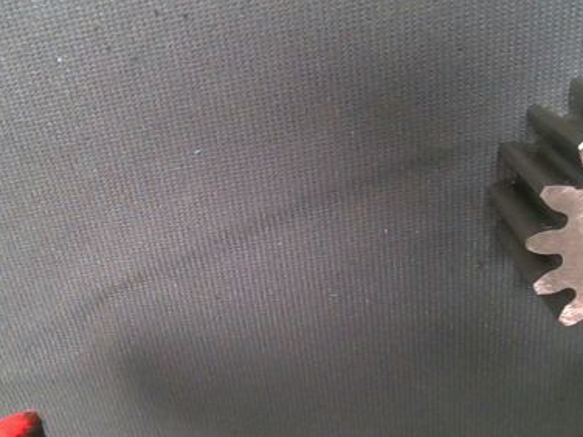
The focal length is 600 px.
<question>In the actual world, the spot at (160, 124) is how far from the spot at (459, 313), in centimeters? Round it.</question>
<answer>7 centimeters</answer>
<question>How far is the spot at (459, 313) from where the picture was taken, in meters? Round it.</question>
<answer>0.13 meters</answer>
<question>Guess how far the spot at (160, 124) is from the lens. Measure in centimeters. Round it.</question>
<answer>11 centimeters</answer>
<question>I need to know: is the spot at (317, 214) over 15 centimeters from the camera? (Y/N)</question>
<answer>N</answer>
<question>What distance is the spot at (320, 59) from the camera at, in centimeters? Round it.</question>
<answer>11 centimeters</answer>
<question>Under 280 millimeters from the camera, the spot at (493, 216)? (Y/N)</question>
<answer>Y</answer>
